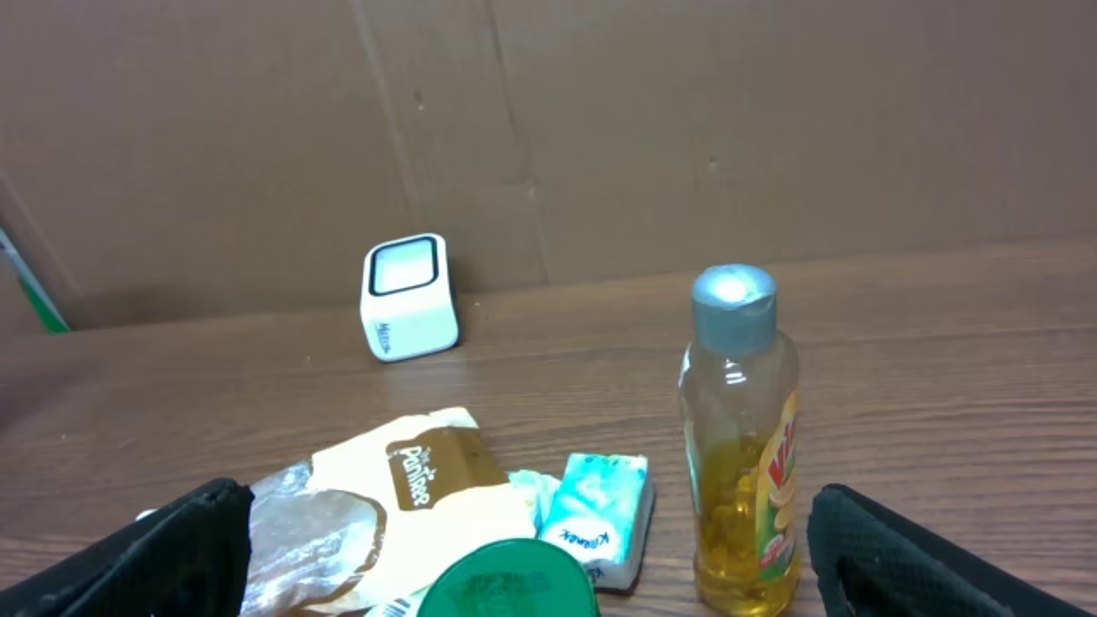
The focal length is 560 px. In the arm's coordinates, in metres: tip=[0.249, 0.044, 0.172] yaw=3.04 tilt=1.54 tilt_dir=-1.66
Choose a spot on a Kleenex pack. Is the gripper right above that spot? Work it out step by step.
Kleenex pack: at (600, 515)
Spot straight below the gripper: below the image
Gap right in the image ~ -0.002 m
Gap up in the image ~ 0.144 m
Image right, in the arm's axes = (cos(yaw), sin(yaw)) = (cos(3.04), sin(3.04)) = (-0.995, 0.101)
Image up, in the arm's axes = (-sin(yaw), cos(yaw)) = (-0.101, -0.995)
Move = gap right * image right + gap up * image up = -0.002 * (-0.995, 0.101) + 0.144 * (-0.101, -0.995) = (-0.013, -0.143) m
Goal = tip + move = (0.249, 0.044) + (-0.013, -0.143) = (0.236, -0.099) m
Length of the move = sqrt((-0.013)**2 + (-0.143)**2) = 0.144 m
Lined up (within 0.02 m)? 0.144 >= 0.02, so no
